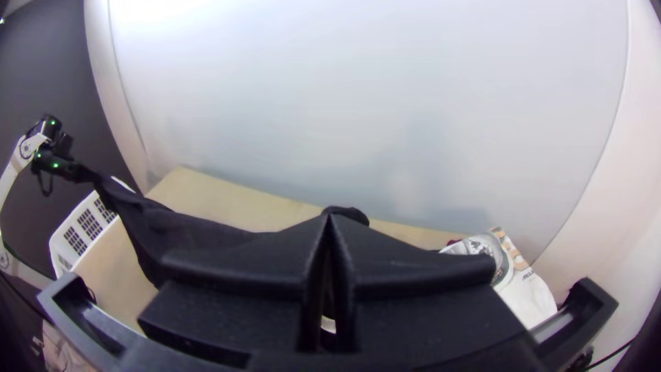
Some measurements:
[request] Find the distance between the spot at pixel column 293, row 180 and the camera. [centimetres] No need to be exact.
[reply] It's 70 centimetres away.
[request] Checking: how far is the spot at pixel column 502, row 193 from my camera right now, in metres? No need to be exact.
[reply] Maybe 0.50 metres.
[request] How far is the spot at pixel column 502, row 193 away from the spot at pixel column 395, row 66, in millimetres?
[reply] It comes to 433 millimetres.
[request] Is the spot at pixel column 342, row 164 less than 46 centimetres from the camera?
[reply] No.
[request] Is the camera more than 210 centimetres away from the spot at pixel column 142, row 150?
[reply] No.
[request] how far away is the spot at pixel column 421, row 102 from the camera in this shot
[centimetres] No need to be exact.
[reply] The camera is 46 centimetres from the spot at pixel column 421, row 102.
